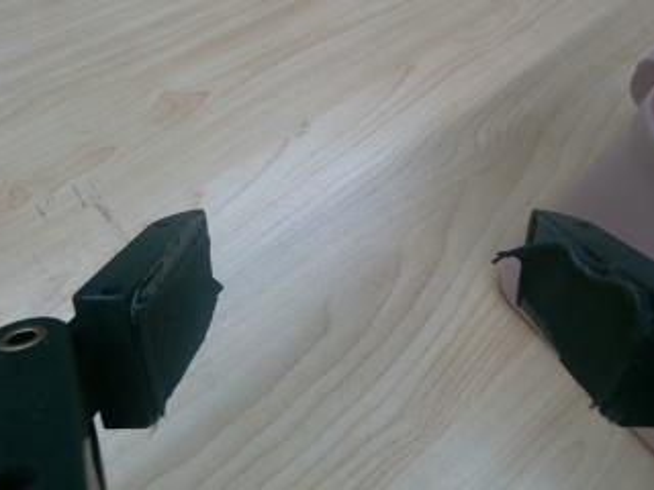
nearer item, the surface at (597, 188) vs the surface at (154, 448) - The surface at (597, 188).
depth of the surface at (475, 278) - 244 millimetres.
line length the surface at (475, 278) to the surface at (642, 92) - 122 millimetres.
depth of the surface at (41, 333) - 70 millimetres.
